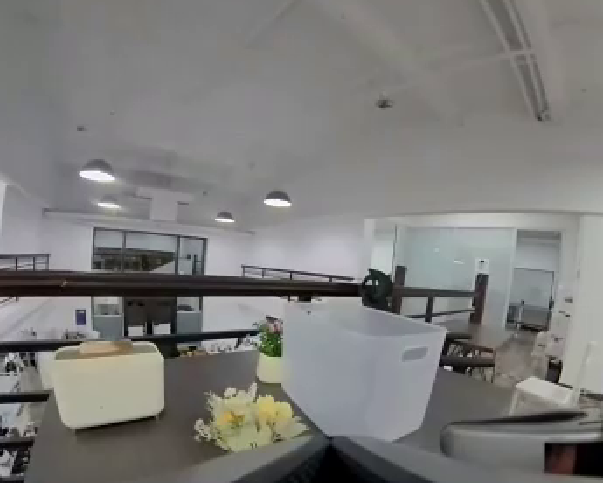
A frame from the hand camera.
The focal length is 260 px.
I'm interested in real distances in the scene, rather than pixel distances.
[request] The spot at pixel 145,130 and the spot at pixel 362,427: distance? No need to be exact.
[reply] 205 inches
[request] I'm wondering how far the spot at pixel 492,452 is from the flowers near 247,419. No need to be exact.
[reply] 14 inches
[request] The spot at pixel 182,119 is it farther from camera than the basket?
[reply] Yes
